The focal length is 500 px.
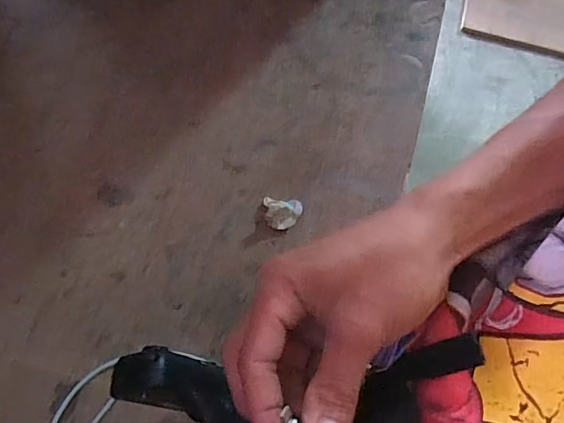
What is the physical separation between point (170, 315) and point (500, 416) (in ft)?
1.00

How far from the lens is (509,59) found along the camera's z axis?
155.6 cm

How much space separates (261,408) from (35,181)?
0.38 meters

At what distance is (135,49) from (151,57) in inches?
0.86

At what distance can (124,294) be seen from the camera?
47.1 cm

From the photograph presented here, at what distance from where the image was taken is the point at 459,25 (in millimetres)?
1586

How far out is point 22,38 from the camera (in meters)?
0.55

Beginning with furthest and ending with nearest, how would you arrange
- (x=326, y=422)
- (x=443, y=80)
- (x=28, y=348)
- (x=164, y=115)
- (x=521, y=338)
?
(x=443, y=80) → (x=164, y=115) → (x=28, y=348) → (x=521, y=338) → (x=326, y=422)

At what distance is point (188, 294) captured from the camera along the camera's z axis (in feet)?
1.54

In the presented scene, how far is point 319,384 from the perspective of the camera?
23.6cm

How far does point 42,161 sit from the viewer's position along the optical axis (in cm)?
50.8

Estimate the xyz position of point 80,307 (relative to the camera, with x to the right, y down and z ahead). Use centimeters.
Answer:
(-18.8, 9.0, 46.6)

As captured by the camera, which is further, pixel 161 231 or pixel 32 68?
pixel 32 68

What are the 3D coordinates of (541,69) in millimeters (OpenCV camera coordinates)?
(810, -446, 1560)

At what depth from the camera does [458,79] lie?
60.53 inches

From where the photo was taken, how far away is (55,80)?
540 millimetres

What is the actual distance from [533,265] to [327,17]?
397 mm

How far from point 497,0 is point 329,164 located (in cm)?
145.0

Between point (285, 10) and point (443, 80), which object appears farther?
point (443, 80)

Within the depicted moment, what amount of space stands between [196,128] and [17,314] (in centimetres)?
24.6

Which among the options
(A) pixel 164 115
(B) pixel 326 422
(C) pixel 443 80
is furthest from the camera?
(C) pixel 443 80

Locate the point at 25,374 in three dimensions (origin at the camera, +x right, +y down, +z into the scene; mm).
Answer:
(-227, 145, 442)

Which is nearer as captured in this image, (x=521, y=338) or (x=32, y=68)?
(x=521, y=338)
